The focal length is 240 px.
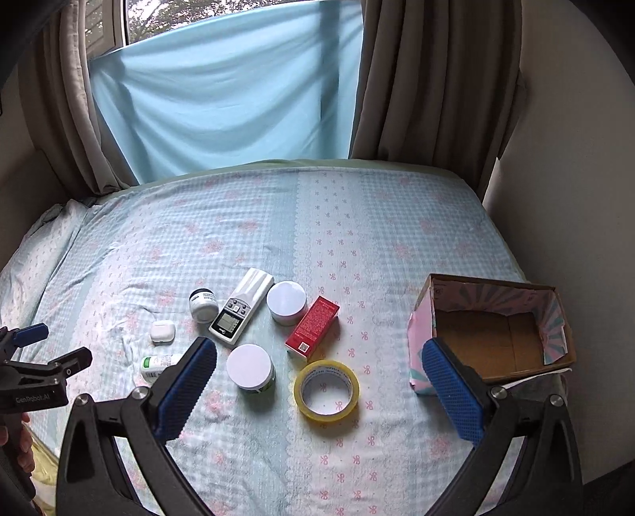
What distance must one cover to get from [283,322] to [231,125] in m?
0.88

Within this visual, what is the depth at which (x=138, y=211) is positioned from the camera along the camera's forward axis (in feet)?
2.13

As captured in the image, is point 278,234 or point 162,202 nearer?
point 278,234

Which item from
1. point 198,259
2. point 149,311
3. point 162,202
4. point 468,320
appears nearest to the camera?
point 468,320

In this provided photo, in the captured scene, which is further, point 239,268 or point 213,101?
point 213,101

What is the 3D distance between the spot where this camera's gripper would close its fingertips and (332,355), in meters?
0.28

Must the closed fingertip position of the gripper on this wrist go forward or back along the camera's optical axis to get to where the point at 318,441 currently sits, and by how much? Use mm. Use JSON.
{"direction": "forward", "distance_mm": 172}

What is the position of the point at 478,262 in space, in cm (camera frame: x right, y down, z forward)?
(38.3, -2.2, 48.8)

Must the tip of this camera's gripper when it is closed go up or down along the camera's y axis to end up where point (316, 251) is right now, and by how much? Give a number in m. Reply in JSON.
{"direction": "up", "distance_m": 0.082}

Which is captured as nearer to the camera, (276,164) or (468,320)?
(468,320)

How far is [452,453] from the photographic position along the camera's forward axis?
259mm

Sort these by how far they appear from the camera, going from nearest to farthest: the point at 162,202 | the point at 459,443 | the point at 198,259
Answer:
1. the point at 459,443
2. the point at 198,259
3. the point at 162,202

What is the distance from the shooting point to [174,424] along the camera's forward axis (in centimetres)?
6.5

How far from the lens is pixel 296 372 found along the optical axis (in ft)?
1.23

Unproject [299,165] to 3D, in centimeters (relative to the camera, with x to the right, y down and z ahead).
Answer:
(-5.9, -34.5, 73.6)

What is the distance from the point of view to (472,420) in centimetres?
6.2

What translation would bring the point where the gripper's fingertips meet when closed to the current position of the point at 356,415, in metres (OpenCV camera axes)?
(0.059, 0.183, 0.196)

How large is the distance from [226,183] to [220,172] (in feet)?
0.29

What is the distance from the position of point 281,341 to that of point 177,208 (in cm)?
53.8

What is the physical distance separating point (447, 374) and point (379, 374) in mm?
309

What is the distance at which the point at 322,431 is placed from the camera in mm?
312

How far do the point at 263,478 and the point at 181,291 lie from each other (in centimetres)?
39.8

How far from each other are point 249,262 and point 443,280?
384 mm

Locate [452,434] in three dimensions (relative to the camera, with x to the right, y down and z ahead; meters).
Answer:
(0.215, 0.259, 0.280)

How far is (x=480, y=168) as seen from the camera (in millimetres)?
723

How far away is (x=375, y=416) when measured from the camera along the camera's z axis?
0.32 m

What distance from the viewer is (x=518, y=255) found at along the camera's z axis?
2.109ft
